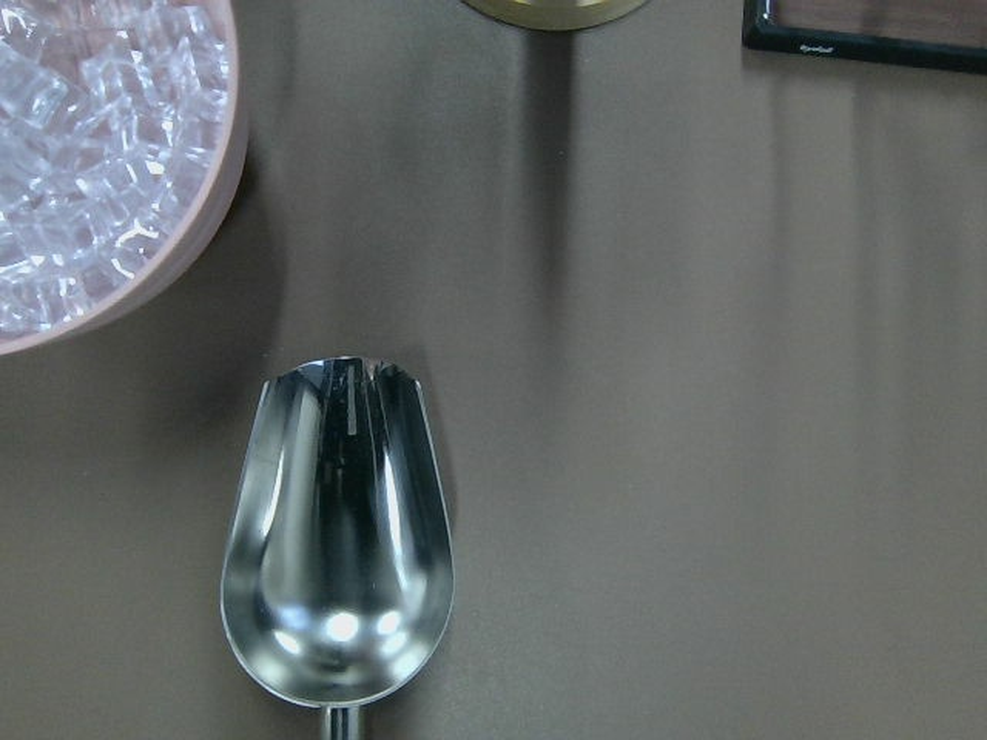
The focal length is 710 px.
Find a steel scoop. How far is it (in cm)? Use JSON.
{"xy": [336, 566], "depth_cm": 30.8}
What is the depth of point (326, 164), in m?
0.34
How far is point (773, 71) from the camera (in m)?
0.35
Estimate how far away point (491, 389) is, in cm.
34.2
